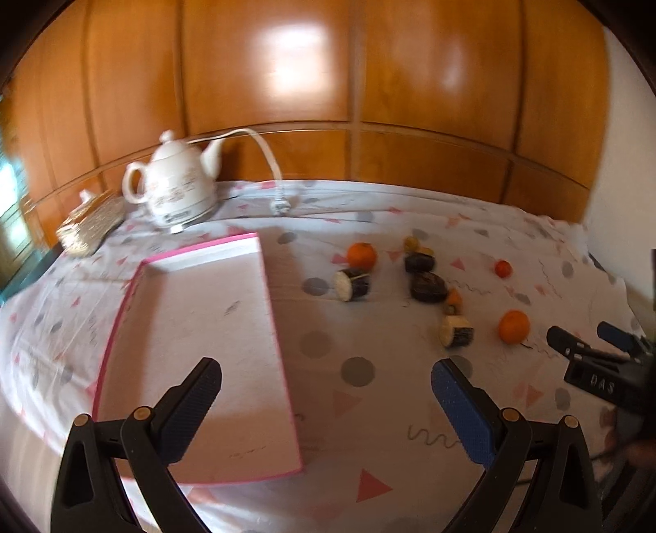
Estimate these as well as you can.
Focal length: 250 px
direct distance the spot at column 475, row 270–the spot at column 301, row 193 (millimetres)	373
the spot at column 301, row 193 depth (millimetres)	510
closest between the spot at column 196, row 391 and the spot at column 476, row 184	spot at column 196, row 391
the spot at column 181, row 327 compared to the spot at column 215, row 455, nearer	spot at column 215, row 455
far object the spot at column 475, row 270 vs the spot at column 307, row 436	spot at column 475, row 270
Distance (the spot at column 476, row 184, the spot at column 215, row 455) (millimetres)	664
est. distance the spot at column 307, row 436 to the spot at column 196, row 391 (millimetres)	122
